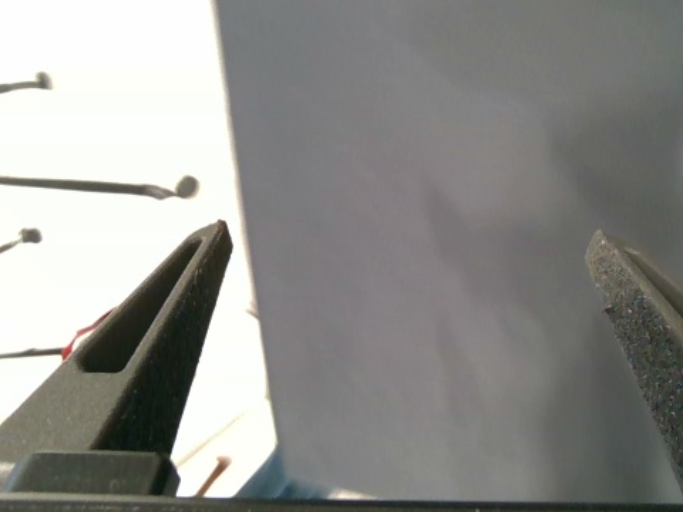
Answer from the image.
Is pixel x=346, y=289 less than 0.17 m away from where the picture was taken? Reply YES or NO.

NO

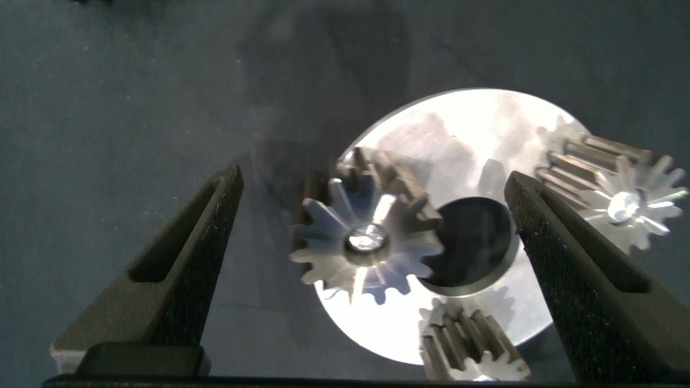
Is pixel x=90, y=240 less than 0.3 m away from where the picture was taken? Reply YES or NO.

YES

